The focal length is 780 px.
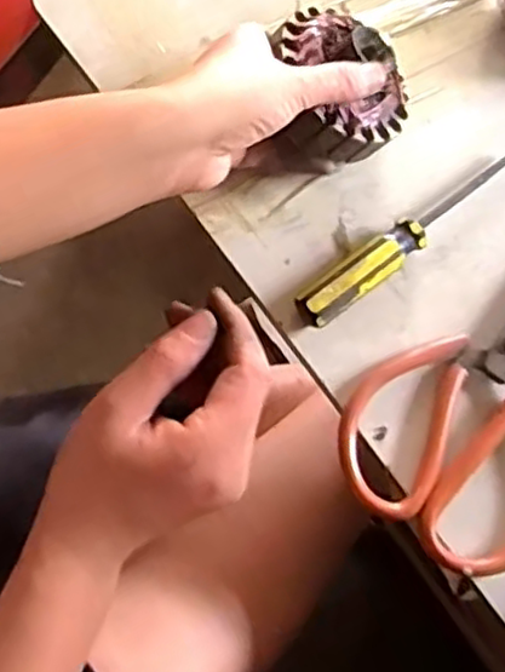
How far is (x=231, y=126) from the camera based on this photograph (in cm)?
35.4

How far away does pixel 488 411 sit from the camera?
1.421 ft

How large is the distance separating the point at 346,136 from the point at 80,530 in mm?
241

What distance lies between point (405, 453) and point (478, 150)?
18.7cm

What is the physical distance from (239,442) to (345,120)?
0.619ft

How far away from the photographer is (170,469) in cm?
33.3

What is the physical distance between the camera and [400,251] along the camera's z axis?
1.432ft

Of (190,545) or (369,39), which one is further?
(190,545)

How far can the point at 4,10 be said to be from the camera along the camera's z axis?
80.0 centimetres

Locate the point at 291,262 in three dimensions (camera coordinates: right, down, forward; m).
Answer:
(0.021, -0.042, 0.444)

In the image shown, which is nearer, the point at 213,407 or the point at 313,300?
the point at 213,407

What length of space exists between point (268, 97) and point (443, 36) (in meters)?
0.20

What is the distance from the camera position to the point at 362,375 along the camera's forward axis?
432mm

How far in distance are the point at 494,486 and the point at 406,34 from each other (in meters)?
0.28

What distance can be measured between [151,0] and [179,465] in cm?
32.3

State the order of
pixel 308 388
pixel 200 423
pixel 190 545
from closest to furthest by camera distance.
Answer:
pixel 200 423 < pixel 190 545 < pixel 308 388

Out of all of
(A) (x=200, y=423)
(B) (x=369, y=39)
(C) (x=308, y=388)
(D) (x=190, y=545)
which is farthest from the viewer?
(C) (x=308, y=388)

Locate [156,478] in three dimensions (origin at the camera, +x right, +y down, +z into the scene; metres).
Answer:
(-0.041, 0.059, 0.337)

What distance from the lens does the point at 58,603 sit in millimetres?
343

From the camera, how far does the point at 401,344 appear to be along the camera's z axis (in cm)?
43.9

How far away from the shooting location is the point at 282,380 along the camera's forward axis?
0.61 metres

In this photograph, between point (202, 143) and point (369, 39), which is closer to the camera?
point (202, 143)

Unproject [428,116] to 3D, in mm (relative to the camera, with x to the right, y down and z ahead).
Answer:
(108, -136, 484)
